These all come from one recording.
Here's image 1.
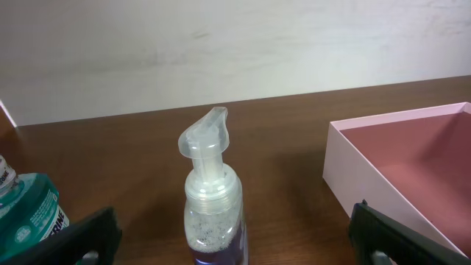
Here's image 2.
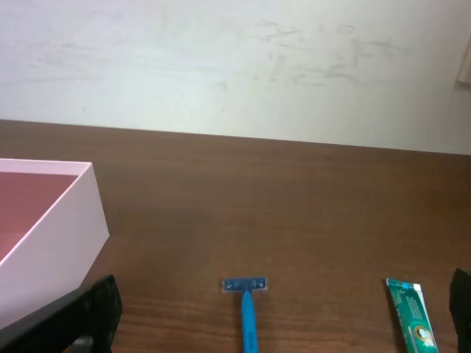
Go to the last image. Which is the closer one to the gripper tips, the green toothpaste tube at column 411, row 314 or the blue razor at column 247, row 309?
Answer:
The hand is nearer to either the green toothpaste tube at column 411, row 314 or the blue razor at column 247, row 309, and that one is the blue razor.
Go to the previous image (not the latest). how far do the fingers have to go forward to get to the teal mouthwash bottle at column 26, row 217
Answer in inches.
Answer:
The fingertips would draw even with the teal mouthwash bottle at column 26, row 217 after a forward move of 2.2 inches.
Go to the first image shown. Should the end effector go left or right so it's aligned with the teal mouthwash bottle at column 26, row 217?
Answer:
In the photo, the teal mouthwash bottle at column 26, row 217 is found to the left of the gripper.
